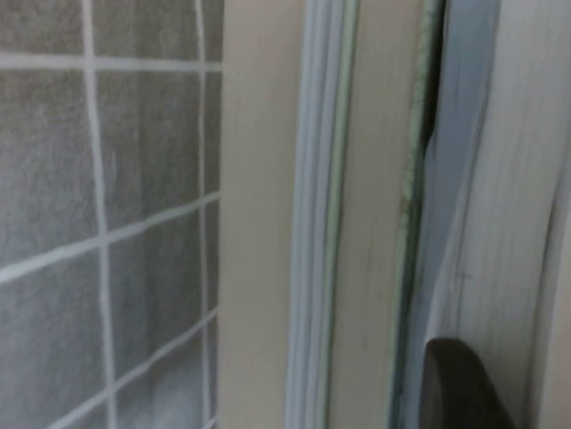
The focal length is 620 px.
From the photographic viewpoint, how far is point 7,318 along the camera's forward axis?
121 millimetres

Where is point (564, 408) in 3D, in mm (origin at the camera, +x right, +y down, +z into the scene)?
(47, 32, 103)

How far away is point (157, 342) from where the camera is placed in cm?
17.0

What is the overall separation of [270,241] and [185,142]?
36mm

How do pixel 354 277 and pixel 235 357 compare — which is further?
pixel 235 357

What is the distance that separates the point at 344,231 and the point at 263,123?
0.040 meters

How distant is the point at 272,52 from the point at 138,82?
3.8 centimetres

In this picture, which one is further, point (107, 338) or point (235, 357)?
point (235, 357)

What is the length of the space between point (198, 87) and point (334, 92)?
0.140 ft

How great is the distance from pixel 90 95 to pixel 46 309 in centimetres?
4.6

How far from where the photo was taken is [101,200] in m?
0.142

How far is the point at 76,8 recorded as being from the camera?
0.124 m

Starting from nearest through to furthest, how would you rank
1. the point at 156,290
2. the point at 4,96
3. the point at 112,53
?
the point at 4,96, the point at 112,53, the point at 156,290

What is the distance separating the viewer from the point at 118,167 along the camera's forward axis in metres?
0.146

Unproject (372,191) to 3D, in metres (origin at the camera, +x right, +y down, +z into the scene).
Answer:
(0.021, -0.005, 0.148)

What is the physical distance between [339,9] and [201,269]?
0.085 m

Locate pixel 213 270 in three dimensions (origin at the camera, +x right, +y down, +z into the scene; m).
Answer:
(-0.022, 0.018, 0.192)

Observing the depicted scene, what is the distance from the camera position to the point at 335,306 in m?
0.159

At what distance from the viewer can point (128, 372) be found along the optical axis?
15.9 centimetres

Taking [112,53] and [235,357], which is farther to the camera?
[235,357]

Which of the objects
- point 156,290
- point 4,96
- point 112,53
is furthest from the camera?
point 156,290

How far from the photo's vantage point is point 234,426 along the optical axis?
19.9cm

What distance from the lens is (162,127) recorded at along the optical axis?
6.28 inches
